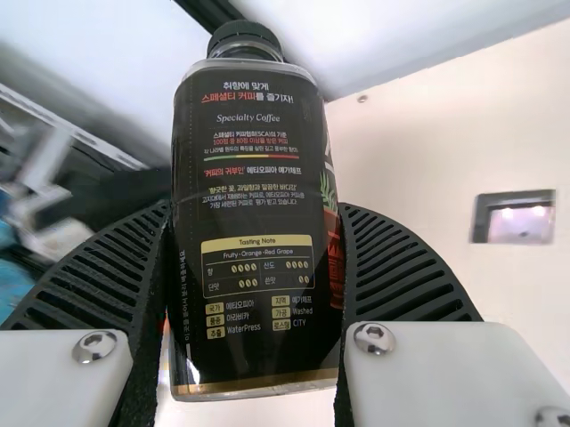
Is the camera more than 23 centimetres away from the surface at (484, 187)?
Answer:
yes
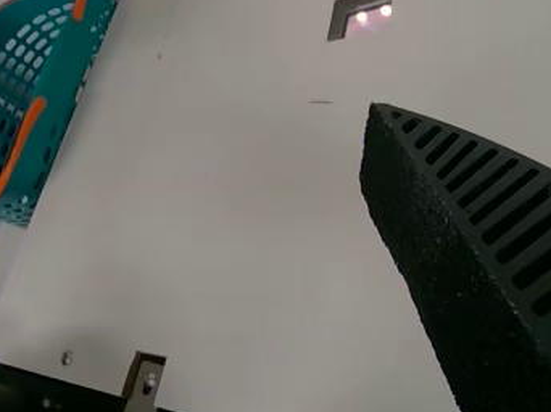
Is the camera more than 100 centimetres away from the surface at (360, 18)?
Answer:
no
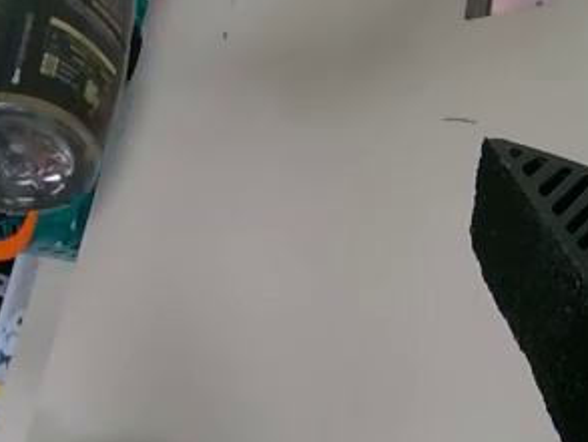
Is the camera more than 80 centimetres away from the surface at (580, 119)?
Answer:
no
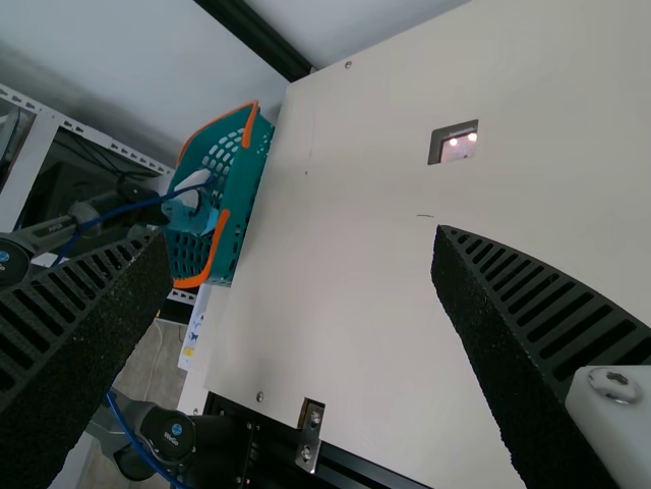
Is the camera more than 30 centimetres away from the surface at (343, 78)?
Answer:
yes
